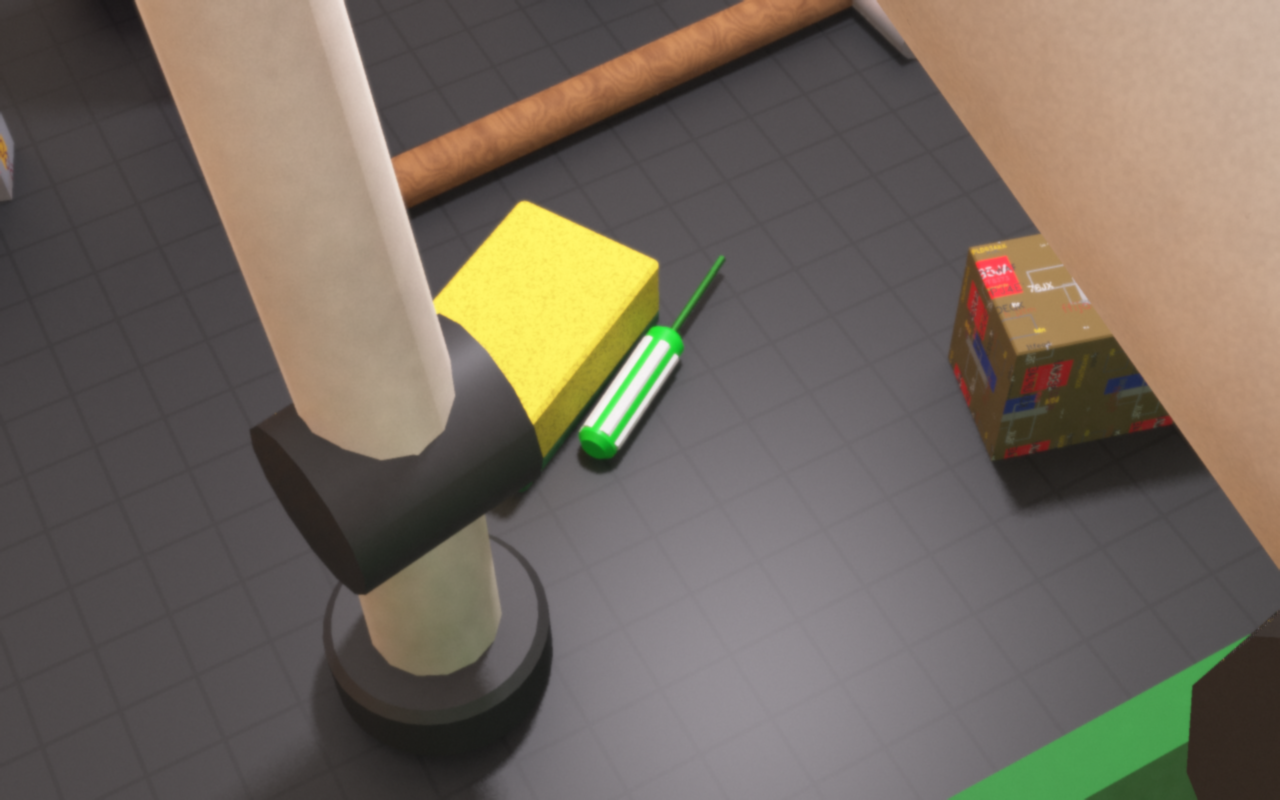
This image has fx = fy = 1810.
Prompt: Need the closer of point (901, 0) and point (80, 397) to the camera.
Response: point (901, 0)

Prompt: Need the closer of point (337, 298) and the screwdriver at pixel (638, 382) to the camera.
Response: point (337, 298)

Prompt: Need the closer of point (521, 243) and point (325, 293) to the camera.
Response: point (325, 293)

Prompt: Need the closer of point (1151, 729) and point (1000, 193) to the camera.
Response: point (1151, 729)

